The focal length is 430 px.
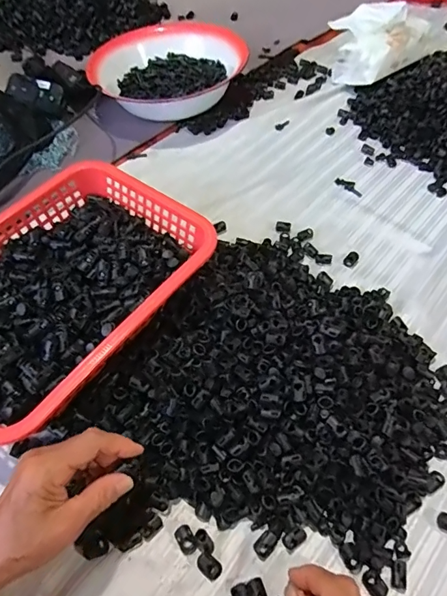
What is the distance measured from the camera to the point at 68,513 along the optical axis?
29.2 cm

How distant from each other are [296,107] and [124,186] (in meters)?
0.36

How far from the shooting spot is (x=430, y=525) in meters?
0.38

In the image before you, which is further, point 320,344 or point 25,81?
point 25,81

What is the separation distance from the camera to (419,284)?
51.1 cm

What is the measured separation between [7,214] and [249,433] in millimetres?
352

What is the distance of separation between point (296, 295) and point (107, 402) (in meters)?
0.23

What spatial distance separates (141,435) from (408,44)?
73.7 cm

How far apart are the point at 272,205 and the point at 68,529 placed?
45.2cm

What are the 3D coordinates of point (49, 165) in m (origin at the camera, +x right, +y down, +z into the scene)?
(-0.255, -0.195, 0.630)

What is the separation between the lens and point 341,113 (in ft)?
2.31

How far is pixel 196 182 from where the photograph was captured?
2.051 ft

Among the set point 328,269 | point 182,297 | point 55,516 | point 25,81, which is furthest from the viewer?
point 25,81

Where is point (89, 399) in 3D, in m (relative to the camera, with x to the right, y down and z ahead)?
(-0.129, 0.097, 0.412)

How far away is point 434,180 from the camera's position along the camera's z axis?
2.043 feet

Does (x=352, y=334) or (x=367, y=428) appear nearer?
(x=367, y=428)

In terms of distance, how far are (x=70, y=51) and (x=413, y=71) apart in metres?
0.62

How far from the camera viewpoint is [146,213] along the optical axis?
20.33 inches

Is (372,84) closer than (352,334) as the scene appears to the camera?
No

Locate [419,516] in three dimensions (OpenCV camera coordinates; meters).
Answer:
(0.173, 0.193, 0.380)

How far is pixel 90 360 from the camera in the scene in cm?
37.8

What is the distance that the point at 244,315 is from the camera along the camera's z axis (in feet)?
1.42

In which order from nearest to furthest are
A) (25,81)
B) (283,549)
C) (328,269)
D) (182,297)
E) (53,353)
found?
(283,549) < (53,353) < (182,297) < (328,269) < (25,81)
